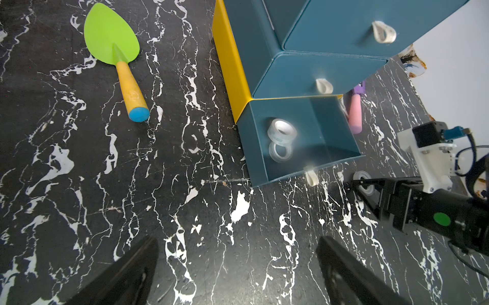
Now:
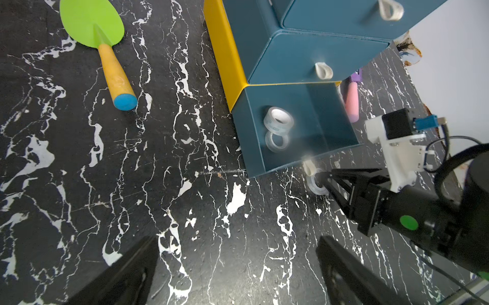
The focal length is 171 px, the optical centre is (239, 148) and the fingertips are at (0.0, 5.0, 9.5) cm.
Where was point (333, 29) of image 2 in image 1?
[331, 49]
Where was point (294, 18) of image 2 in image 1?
[295, 42]
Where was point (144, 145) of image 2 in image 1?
[154, 153]
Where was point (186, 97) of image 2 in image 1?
[194, 109]
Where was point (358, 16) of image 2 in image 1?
[354, 39]
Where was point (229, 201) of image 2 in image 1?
[233, 209]
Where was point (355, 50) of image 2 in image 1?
[354, 67]
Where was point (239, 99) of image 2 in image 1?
[243, 112]
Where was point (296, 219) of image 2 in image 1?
[298, 229]
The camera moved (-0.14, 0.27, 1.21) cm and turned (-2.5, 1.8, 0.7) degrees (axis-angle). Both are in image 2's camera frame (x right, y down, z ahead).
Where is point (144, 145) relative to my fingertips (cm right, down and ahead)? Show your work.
In image 1: (154, 153)
Lens distortion: small
Corrected for the turn = (154, 153) rotated by (2.5, -1.8, -0.7) degrees = (147, 147)
Parallax in x = 147 - 144 = 3 px, too small to triangulate
Depth ~ 22.7 cm
Right of the camera = (x - centre x) * depth / focal length = (144 - 239) * 22.7 / 171 = -12.6 cm
Down from the camera = (y - centre y) * depth / focal length = (145 - 148) * 22.7 / 171 = -0.4 cm
From the fingertips = (right, down, depth) - fingertips = (-12.6, -0.4, 22.7) - (0.0, 5.0, 9.5) = (-12.6, -5.4, 13.2) cm
Between the fingers? no
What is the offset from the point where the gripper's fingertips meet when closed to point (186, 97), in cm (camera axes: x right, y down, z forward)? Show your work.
In image 1: (194, 109)
Lens distortion: small
Corrected for the turn = (194, 109) rotated by (2.5, -1.8, -0.7) degrees = (187, 101)
Parallax in y = 101 - 97 = 4 px, too small to triangulate
Depth ~ 26.8 cm
Right of the camera ~ -8.2 cm
Down from the camera ~ -7.5 cm
From the fingertips = (right, down, depth) - fingertips = (-8.2, -7.5, 26.8) - (0.0, 5.0, 9.5) = (-8.2, -12.5, 17.3) cm
Between the fingers? no
